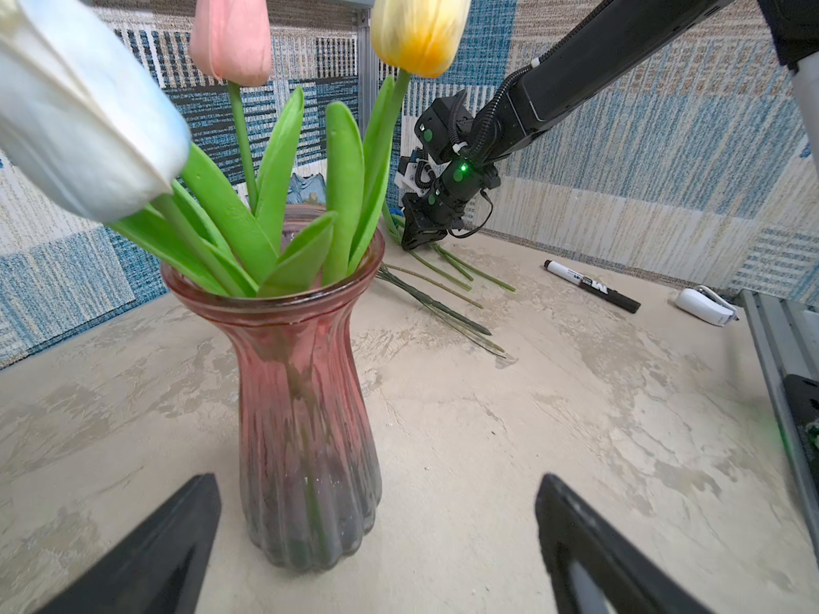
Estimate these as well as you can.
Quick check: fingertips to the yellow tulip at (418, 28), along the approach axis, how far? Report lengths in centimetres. 7.9 cm
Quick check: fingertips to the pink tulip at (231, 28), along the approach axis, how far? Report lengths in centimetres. 11.5 cm
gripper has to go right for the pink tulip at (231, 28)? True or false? false
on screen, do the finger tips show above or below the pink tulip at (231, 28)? below
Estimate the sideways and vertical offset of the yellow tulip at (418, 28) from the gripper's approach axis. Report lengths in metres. right by 0.014 m and up by 0.112 m
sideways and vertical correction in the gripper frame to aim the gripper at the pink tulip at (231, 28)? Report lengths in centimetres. left by 6.1 cm and up by 11.8 cm
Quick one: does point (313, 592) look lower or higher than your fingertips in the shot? lower
